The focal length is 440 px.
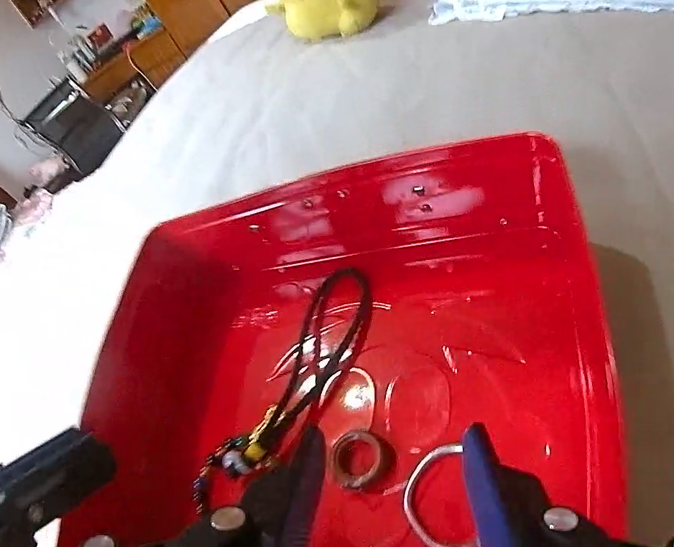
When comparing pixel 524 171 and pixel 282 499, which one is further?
pixel 524 171

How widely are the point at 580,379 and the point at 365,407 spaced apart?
0.342 ft

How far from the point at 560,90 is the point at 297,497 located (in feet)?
1.114

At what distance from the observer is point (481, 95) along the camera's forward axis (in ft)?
1.067

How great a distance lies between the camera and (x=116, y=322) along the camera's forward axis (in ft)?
0.787

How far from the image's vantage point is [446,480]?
17.2 centimetres

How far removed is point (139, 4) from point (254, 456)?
10.363ft

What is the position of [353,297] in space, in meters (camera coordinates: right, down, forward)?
(0.009, 0.014, 0.254)

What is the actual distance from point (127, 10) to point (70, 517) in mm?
3219

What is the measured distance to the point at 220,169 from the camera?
1.379ft

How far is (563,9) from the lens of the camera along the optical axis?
0.379 m

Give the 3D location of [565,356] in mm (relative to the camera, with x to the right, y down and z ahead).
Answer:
(104, 36, 181)

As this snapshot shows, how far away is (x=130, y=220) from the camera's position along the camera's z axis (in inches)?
17.83

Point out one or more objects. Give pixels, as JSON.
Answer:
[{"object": "bangle", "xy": [440, 505]}, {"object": "brown ring", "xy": [361, 460]}]

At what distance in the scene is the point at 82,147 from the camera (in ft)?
6.783

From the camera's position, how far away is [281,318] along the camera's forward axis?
269 millimetres

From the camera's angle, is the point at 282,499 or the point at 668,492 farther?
the point at 668,492

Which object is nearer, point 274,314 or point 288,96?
point 274,314
